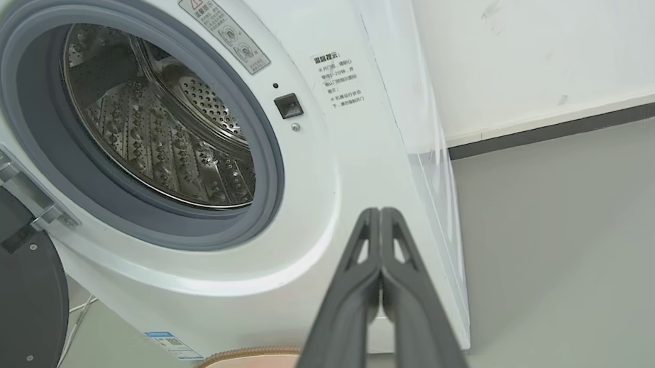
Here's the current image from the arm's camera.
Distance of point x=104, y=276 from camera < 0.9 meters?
Yes.
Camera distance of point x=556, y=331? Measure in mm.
517 millimeters.
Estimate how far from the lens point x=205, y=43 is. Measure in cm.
34.3 centimeters.
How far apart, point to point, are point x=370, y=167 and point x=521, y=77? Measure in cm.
69.0 centimeters.
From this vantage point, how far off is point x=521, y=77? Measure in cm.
82.6 centimeters.
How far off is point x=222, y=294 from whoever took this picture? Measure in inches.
22.4 inches.
